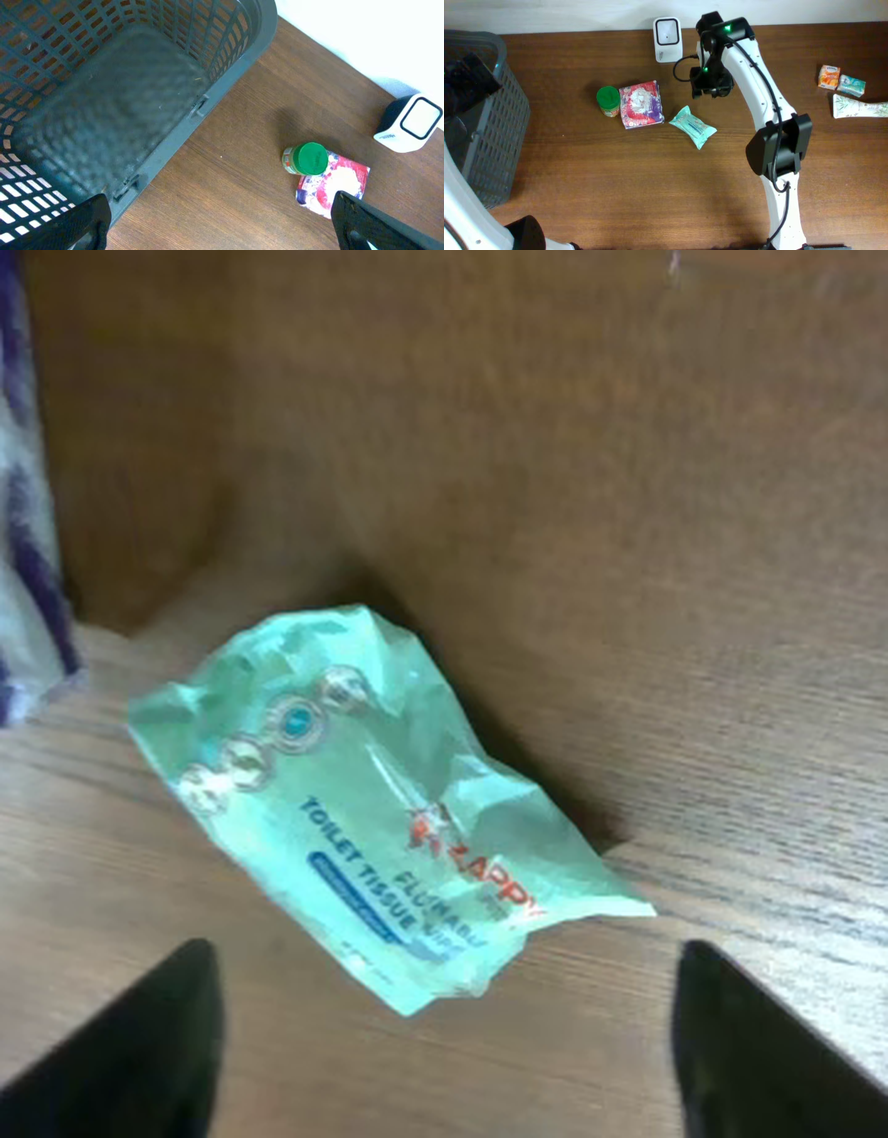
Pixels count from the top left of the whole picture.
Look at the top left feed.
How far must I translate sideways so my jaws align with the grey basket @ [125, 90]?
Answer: 205 mm left.
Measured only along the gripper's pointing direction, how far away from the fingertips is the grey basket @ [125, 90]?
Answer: 383 mm.
